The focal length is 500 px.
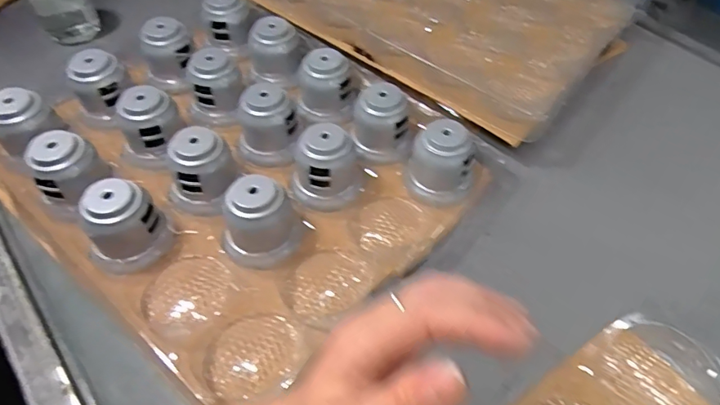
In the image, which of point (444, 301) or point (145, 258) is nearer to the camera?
point (444, 301)

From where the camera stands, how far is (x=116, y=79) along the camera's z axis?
26.22 inches

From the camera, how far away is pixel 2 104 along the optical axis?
0.600 metres

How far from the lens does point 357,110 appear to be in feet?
2.148

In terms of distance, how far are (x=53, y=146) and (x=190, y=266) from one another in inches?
7.83

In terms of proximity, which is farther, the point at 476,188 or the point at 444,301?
the point at 476,188

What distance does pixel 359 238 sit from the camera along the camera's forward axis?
0.601 m

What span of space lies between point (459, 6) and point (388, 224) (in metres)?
0.418

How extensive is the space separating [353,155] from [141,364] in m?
0.322

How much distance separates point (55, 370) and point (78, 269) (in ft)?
0.342

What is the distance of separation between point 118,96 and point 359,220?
348 mm

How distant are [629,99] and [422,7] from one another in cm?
36.4

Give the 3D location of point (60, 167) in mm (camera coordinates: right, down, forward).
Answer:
(-329, -38, 558)

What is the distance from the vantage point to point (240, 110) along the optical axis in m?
0.634

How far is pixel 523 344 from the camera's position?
195 mm

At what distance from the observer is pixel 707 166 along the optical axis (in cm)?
73.0

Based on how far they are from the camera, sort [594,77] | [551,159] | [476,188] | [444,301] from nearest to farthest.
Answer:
[444,301] < [476,188] < [551,159] < [594,77]

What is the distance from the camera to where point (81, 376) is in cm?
51.5

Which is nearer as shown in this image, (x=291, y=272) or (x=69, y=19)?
(x=291, y=272)

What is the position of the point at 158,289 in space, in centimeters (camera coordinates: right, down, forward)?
(-22.4, 9.7, 56.2)

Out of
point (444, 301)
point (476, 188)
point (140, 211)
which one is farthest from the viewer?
point (476, 188)

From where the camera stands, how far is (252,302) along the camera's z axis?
1.773 ft

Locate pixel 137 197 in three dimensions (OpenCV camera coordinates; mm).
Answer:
(-233, -6, 530)
